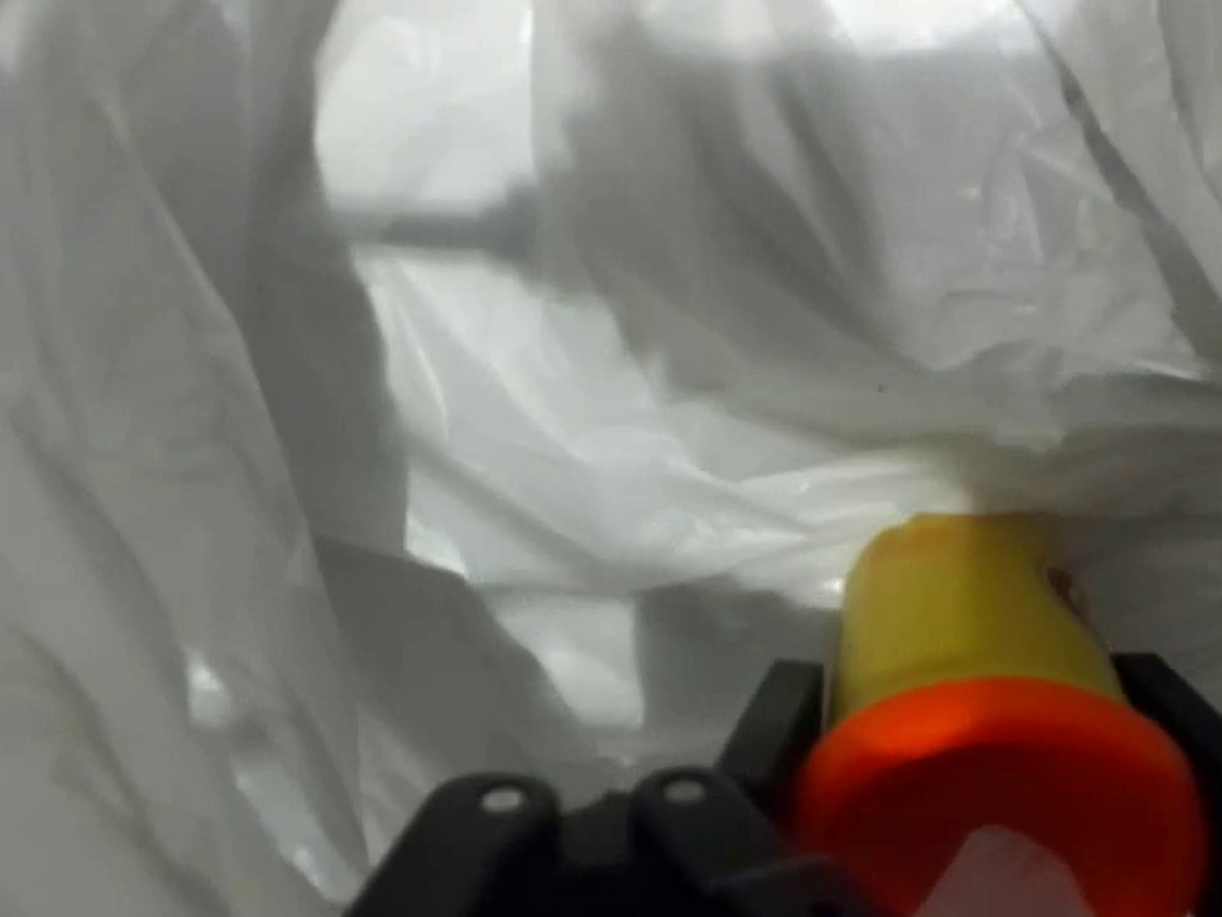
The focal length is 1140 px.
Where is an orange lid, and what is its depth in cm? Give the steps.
Location: (1015, 753)
Endpoints: (801, 771), (1206, 837)
Apparent size = sqrt((1206 - 801)^2 + (837 - 771)^2) = 410 px
True size ≈ 4.7 cm
Depth = focal length * true size / apparent size = 1140 * 4.7 / 410 = 13.1 cm
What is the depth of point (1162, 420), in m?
0.160
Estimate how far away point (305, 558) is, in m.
0.197
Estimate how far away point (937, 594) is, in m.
0.151
